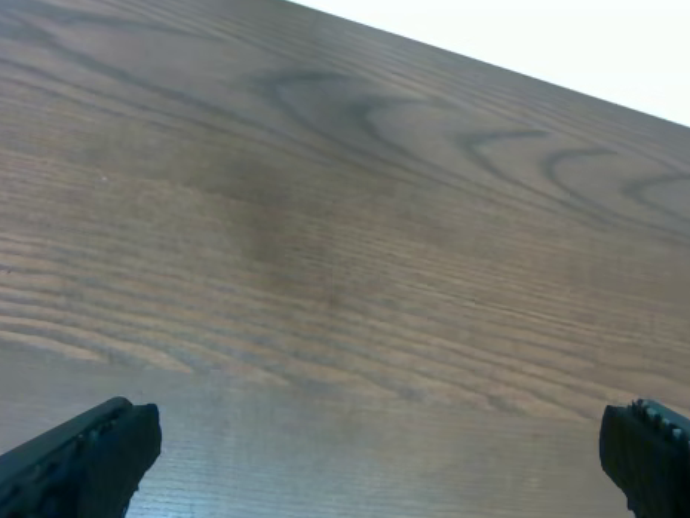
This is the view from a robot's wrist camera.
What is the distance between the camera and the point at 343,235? The point at 343,235 lies at roughly 16.4 inches from the camera.
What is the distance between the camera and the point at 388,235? The point at 388,235 lies at roughly 16.7 inches from the camera.
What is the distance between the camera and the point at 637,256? The point at 637,256 lies at roughly 18.8 inches from the camera.
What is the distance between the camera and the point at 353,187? The point at 353,187 lies at roughly 16.9 inches from the camera.
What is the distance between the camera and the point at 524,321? The point at 524,321 lies at roughly 17.0 inches from the camera.
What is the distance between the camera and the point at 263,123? The point at 263,123 lies at roughly 16.8 inches from the camera.
